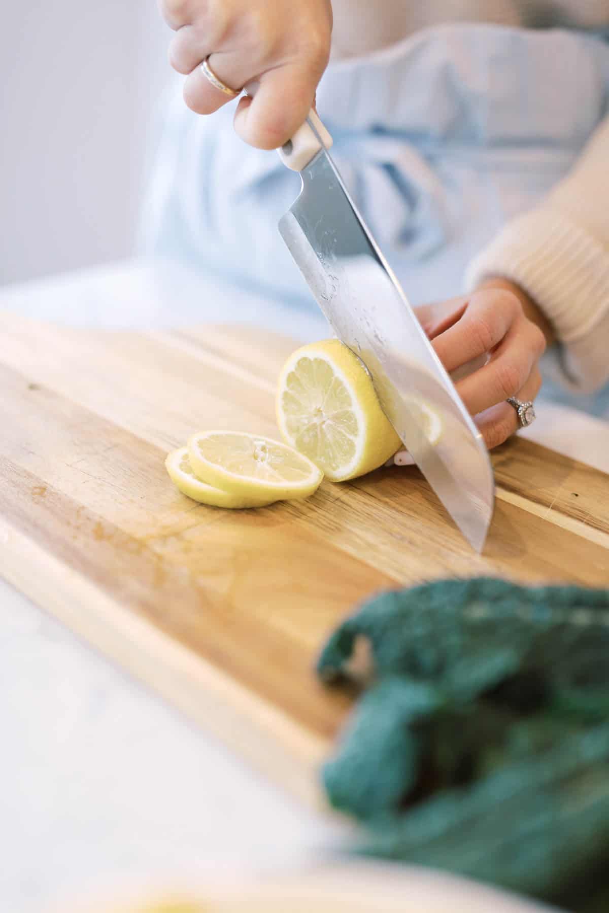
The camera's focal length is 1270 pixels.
Prompt: Can you tell how far the knife is from the camera?
a. 0.527 m b. 0.257 m c. 0.754 m d. 0.368 m
Response: a

